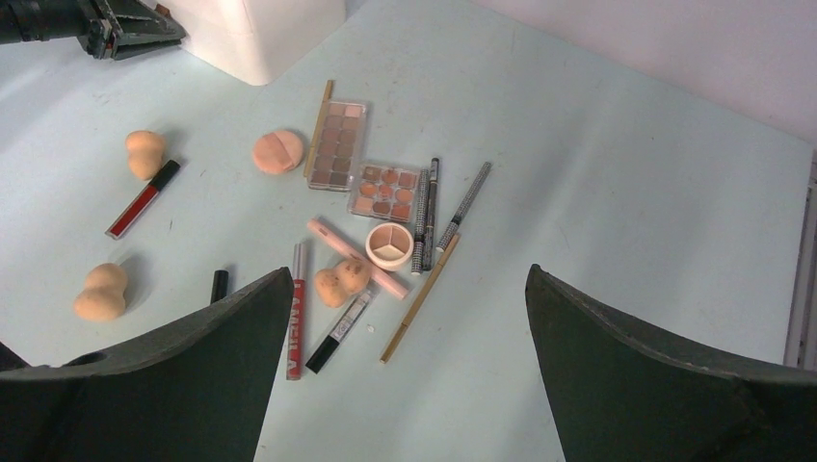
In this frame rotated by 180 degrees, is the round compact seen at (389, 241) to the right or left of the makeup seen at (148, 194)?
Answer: left
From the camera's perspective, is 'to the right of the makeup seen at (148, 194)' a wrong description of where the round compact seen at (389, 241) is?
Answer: no
